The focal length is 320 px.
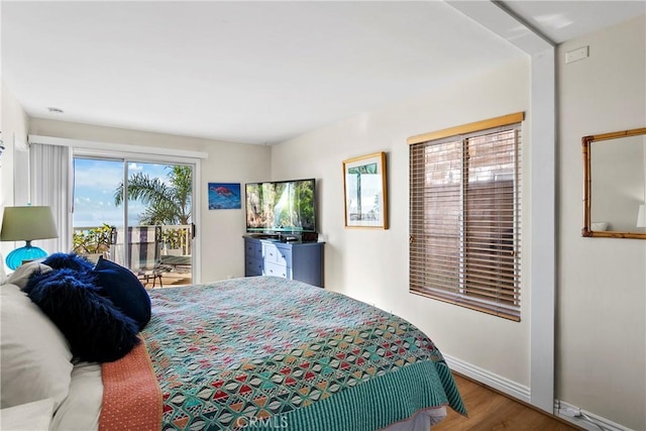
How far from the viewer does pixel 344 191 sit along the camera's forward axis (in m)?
3.88

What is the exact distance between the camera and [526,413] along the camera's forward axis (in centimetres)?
218

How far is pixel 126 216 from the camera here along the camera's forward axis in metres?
4.30

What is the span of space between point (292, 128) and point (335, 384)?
3528 mm

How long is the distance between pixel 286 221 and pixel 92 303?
3.25 m

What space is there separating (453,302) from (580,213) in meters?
1.16

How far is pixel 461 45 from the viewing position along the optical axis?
2158 mm

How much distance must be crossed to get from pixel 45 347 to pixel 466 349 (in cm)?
271

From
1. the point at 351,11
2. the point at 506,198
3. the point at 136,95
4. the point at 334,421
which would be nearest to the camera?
the point at 334,421

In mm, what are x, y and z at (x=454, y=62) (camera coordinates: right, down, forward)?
(969, -1128, 2385)

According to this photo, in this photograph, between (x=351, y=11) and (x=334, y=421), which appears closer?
(x=334, y=421)

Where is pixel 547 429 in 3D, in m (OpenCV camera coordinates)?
(1.40, 1.33, 2.02)

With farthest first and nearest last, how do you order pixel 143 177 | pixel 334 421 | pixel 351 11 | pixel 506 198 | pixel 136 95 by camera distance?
pixel 143 177, pixel 136 95, pixel 506 198, pixel 351 11, pixel 334 421

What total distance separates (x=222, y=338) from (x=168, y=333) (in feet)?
0.91

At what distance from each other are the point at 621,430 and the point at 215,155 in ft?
16.4

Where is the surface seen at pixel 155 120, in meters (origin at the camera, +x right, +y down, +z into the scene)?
(-1.97, -1.12, 3.83)

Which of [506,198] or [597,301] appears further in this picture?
[506,198]

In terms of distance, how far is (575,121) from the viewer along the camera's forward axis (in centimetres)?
204

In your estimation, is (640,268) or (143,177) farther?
(143,177)

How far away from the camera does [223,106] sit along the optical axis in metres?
3.34

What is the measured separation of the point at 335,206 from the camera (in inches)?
161

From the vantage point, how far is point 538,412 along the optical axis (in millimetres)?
2184

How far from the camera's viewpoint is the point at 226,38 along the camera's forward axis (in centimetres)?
202
